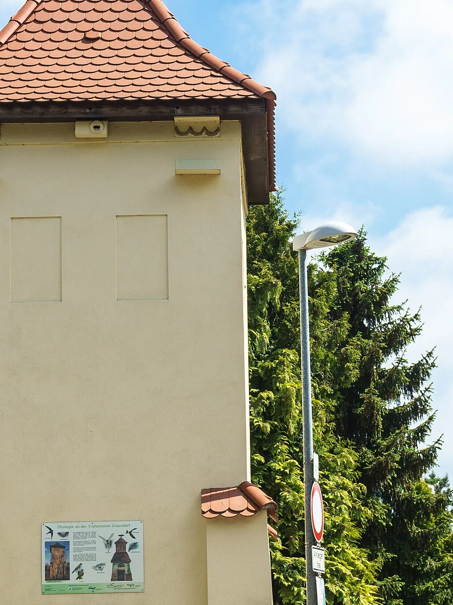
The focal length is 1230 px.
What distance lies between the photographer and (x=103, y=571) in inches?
516

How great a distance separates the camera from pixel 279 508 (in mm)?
23776

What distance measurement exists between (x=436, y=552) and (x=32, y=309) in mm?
19895

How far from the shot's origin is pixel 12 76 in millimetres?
14777

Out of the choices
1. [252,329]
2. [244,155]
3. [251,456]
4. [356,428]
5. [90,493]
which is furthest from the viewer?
[356,428]

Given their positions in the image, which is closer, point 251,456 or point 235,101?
point 235,101

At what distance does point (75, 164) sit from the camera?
14347 millimetres

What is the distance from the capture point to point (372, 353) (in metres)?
34.1

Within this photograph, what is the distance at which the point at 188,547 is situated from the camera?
13.2m

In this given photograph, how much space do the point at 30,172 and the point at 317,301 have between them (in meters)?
18.5

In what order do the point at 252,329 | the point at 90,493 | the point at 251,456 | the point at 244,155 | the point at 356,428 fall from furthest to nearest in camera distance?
the point at 356,428 → the point at 252,329 → the point at 251,456 → the point at 244,155 → the point at 90,493

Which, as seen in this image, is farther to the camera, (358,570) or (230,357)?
(358,570)

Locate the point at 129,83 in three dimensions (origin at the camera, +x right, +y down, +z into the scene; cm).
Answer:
(-113, -255, 1454)

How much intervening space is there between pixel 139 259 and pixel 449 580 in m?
19.3

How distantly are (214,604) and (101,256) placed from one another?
4.15 meters

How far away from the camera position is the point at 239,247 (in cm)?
1423

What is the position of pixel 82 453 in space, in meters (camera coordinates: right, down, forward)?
(-1.58, 1.66, 13.46)

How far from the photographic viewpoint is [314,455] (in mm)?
12670

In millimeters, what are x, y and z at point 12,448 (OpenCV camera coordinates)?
(-2354, 1609, 13476)

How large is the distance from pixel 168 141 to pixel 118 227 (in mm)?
1158

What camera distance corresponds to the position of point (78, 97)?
1416cm

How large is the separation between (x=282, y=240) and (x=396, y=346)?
18.0ft
